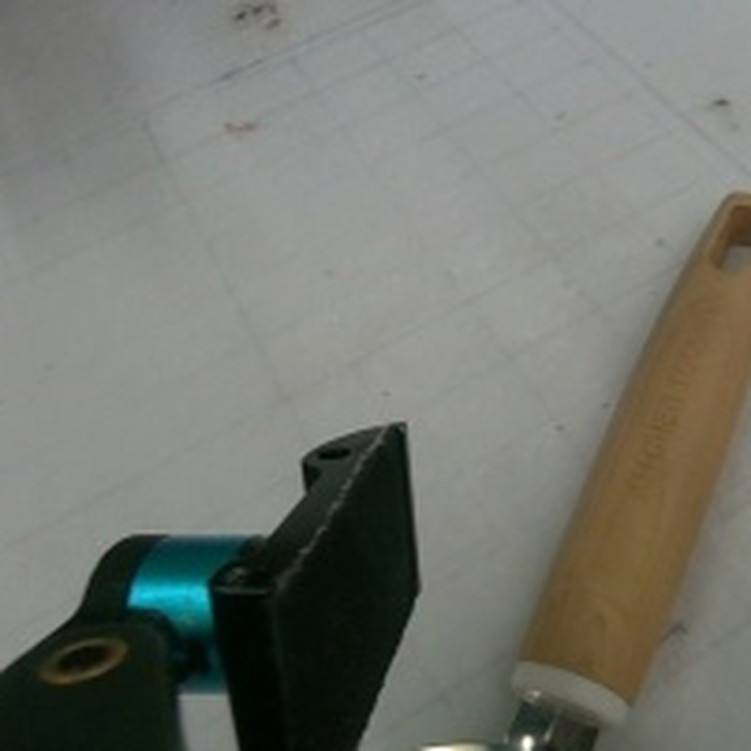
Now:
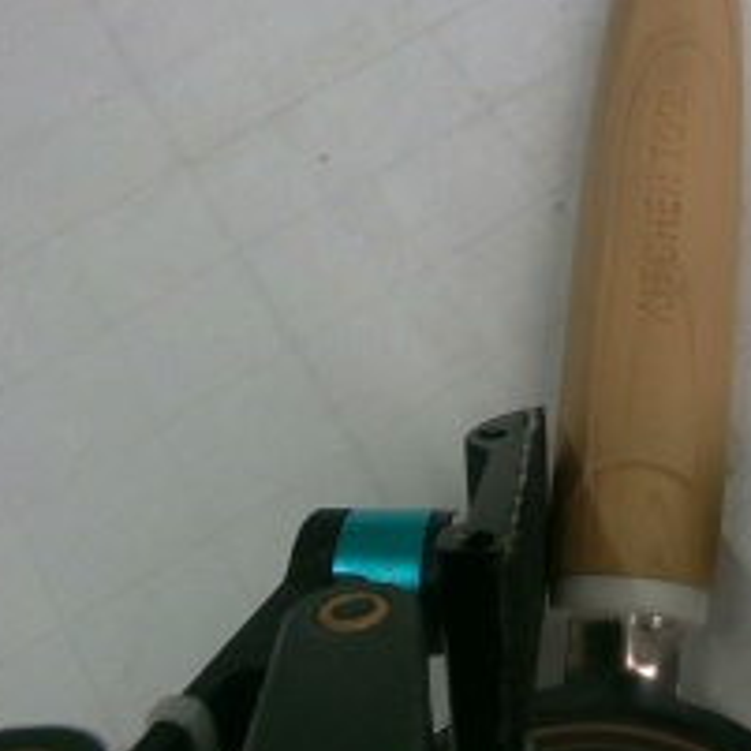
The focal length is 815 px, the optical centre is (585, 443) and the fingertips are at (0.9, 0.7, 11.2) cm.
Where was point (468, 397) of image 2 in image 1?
[484, 574]
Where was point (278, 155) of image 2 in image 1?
[352, 392]
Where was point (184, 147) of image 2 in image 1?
[285, 388]
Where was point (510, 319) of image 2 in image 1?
[518, 513]
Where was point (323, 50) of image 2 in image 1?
[390, 317]
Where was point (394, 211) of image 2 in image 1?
[434, 432]
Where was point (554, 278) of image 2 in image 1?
[553, 481]
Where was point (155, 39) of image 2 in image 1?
[271, 313]
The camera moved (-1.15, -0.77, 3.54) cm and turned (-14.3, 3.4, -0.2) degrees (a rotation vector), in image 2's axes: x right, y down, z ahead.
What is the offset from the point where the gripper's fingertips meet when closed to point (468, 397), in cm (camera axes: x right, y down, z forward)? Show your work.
In image 1: (484, 574)
Lens distortion: small
Corrected for the turn = (484, 574) rotated by (14.3, -3.4, 0.2) degrees = (435, 369)
Shift in x = 435 - 468 = -33 px
Pixels from centre = 435 - 585 = -150 px
Depth = (focal length × move right - pixels from centre × move ahead) / shift = (815 × (-1.15) - (-150) × 3.54) / (-33) = (-937.25 - (-531)) / (-33) = -406.25 / (-33) = 12.3 cm
Right of the camera = (x - centre x) × depth / focal length = (468 - 585) × 12.3 / 815 = -1.8 cm
Down from the camera = (y - centre y) × depth / focal length = (397 - 443) × 12.3 / 815 = -0.7 cm
From the fingertips = (right, down, depth) - fingertips = (-1.8, -0.7, 12.3) - (0.9, 0.7, 11.2) = (-2.7, -1.4, 1.1) cm
Between the fingers? maybe
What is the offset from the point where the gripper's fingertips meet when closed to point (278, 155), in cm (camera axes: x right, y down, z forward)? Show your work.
In image 1: (352, 392)
Lens distortion: small, but the point shifts too little to triangulate reliably
Estimated depth ≈ 13.4 cm
Right of the camera = (x - centre x) × depth / focal length = (278 - 585) × 13.4 / 815 = -5.0 cm
Down from the camera = (y - centre y) × depth / focal length = (155 - 443) × 13.4 / 815 = -4.7 cm
From the fingertips = (right, down, depth) - fingertips = (-5.0, -4.7, 13.4) - (0.9, 0.7, 11.2) = (-5.9, -5.4, 2.2) cm
Between the fingers? no
